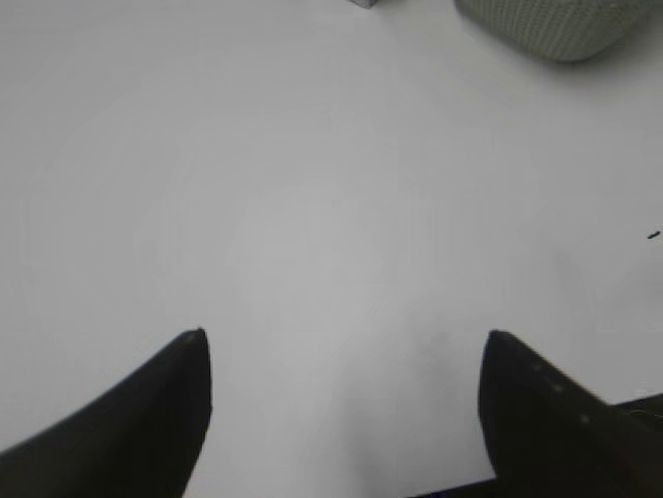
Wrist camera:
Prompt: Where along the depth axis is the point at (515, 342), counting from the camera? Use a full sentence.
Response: The camera's distance to the point at (515, 342) comes out to 11.0 cm.

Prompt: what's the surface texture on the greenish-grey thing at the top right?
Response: It has a woven or knit-like texture of small repeating bumps in rows.

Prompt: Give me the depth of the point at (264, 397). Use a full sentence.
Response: The range from the camera to the point at (264, 397) is 33.5 cm.

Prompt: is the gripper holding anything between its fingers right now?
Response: No, there's nothing between the fingers but the bare white surface behind them.

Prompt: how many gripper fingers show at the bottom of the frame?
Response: Two dark gripper fingers are visible.

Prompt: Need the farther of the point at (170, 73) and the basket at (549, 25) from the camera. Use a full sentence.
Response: Comparing how far the point at (170, 73) and the basket at (549, 25) are from the camera, the farther is the point at (170, 73).

